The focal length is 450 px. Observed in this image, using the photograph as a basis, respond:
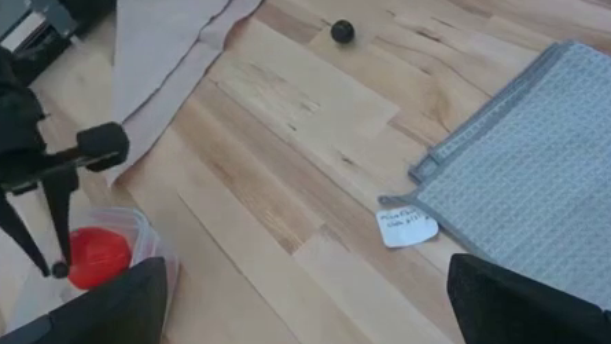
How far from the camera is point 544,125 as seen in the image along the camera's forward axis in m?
0.385

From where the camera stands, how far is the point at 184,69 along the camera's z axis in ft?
1.902

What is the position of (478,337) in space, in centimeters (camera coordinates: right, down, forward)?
(3.6, 3.5, 9.5)

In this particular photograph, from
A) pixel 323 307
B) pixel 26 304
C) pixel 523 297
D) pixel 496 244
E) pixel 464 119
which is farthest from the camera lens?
pixel 26 304

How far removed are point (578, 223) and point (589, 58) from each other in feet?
0.472

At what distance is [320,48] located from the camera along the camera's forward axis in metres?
0.522

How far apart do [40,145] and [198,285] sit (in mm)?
194

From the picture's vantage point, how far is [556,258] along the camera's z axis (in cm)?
33.6

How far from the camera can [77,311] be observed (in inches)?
2.80

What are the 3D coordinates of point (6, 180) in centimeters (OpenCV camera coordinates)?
(-23.5, 0.7, 32.9)

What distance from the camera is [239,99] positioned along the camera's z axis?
52.7cm

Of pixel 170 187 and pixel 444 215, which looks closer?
pixel 444 215

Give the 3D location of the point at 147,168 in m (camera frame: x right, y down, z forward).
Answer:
(-0.192, -0.004, 0.526)

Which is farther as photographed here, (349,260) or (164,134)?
(164,134)

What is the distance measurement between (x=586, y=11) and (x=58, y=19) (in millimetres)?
715

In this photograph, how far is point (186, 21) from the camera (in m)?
0.618

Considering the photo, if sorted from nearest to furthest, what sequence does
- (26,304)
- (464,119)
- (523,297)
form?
(523,297) → (464,119) → (26,304)

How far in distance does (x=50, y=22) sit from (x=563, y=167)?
0.753 metres

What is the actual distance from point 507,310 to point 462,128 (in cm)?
34.8

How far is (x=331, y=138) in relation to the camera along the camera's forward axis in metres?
0.461

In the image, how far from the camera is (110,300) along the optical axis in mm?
76

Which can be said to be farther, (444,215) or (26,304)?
(26,304)

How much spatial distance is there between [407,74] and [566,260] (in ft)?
0.743
